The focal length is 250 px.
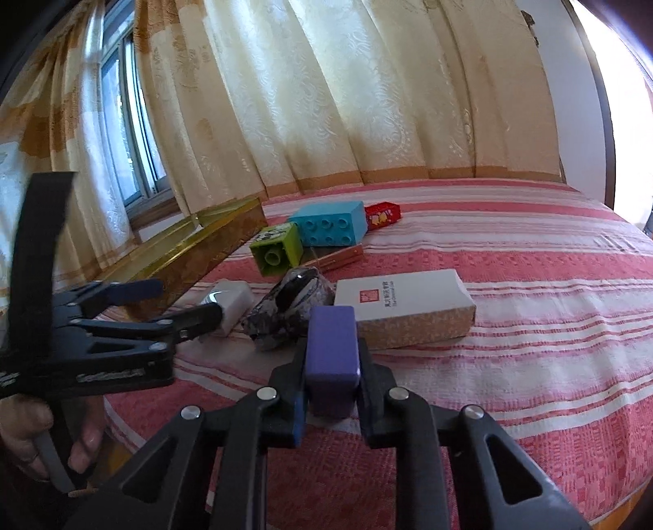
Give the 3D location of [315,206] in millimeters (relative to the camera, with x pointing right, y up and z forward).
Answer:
(-14, 75, 245)

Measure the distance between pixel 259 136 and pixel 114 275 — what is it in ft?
1.438

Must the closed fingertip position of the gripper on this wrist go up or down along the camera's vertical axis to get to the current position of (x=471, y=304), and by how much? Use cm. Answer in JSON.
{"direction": "up", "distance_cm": 2.4}

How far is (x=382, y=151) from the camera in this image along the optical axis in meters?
0.494

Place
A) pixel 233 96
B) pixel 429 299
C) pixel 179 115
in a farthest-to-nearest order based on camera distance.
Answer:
pixel 179 115 → pixel 233 96 → pixel 429 299

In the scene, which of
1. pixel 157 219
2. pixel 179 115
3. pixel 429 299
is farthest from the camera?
pixel 157 219

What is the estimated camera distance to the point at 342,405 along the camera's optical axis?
0.094 metres

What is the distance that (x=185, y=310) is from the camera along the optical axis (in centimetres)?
13.3

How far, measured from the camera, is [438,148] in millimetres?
455

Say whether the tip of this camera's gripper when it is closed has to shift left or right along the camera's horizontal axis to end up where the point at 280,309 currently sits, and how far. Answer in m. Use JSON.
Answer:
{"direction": "left", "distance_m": 0.029}

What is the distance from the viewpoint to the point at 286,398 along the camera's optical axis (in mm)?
74

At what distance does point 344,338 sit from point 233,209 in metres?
0.425

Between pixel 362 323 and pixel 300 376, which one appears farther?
pixel 362 323

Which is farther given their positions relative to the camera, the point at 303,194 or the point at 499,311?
the point at 303,194

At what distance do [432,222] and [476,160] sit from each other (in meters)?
0.320

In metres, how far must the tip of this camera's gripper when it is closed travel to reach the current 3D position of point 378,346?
0.027

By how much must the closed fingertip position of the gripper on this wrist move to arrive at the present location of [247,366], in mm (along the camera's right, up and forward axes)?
(-53, -18, 17)

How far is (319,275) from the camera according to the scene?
154 mm

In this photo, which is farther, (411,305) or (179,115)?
(179,115)

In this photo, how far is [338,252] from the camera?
22.2cm

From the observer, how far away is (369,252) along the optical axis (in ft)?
0.807

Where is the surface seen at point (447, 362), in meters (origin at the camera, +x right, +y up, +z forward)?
(0.062, -0.043, 0.117)

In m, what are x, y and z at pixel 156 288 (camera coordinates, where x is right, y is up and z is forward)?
(-0.161, -0.007, 0.194)

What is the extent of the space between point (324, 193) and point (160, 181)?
831 mm

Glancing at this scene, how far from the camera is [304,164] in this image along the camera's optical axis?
0.564m

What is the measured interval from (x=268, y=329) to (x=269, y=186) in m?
0.550

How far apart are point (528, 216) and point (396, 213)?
18.8 centimetres
